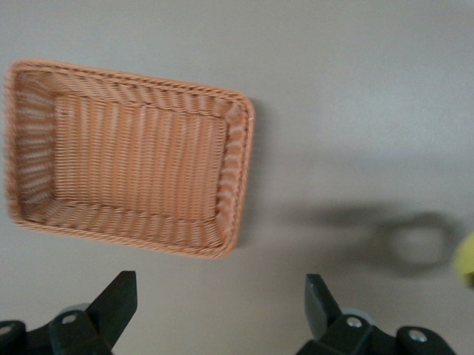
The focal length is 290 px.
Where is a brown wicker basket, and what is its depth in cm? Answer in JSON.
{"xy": [122, 158], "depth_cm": 46.2}
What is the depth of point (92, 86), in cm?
41.6
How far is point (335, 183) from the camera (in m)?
0.470
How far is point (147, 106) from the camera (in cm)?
44.4
